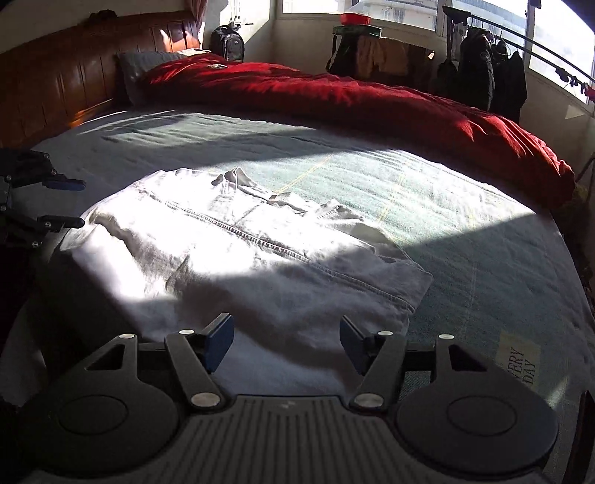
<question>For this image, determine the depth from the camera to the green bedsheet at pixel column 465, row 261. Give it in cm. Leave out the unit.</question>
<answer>32.3</answer>
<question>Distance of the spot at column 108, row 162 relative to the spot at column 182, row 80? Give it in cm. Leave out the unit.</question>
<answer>66.8</answer>
